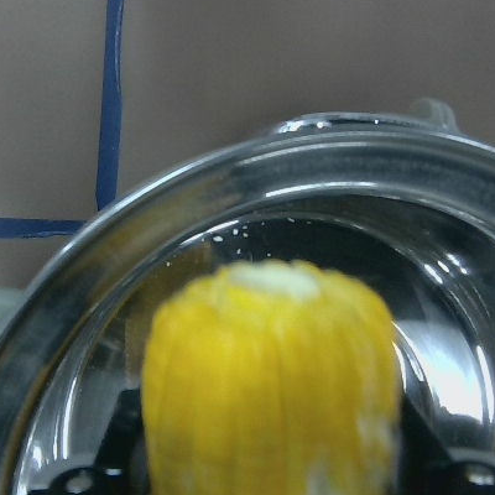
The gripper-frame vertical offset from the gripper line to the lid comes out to 1.5 inches up.
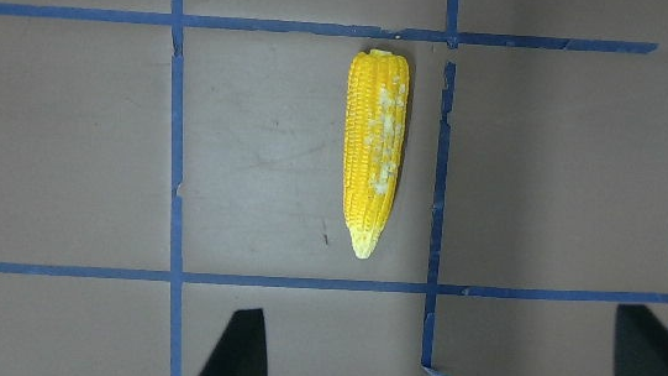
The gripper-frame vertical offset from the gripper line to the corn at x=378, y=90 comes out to 1.7 inches up.
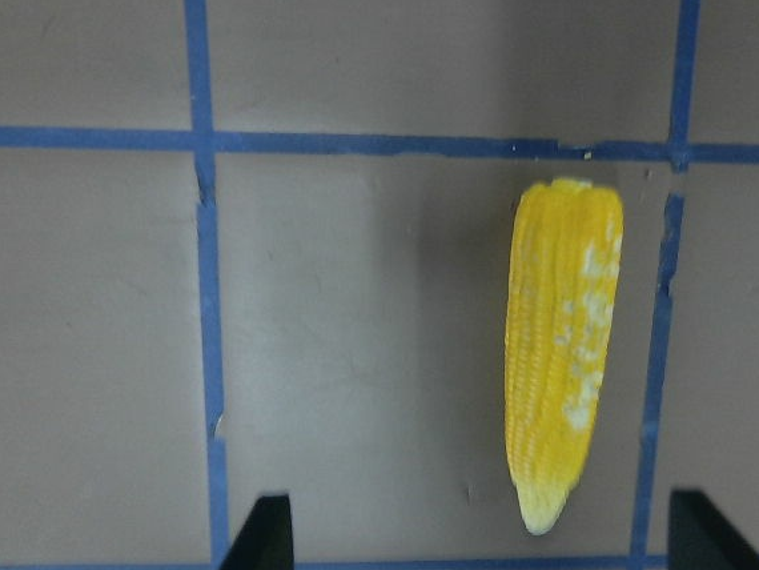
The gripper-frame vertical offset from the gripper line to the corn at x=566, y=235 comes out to 2.6 inches up.
